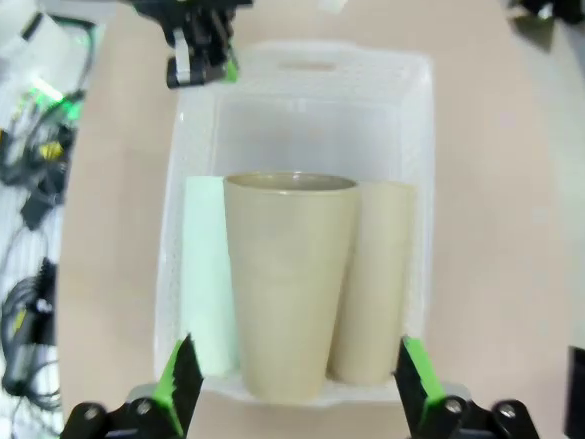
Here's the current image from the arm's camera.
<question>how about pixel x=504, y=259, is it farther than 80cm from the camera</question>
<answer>no</answer>
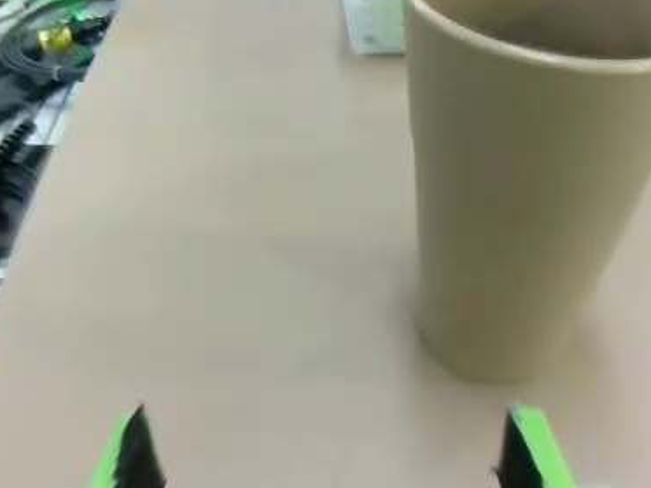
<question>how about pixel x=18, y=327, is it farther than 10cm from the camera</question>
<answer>yes</answer>
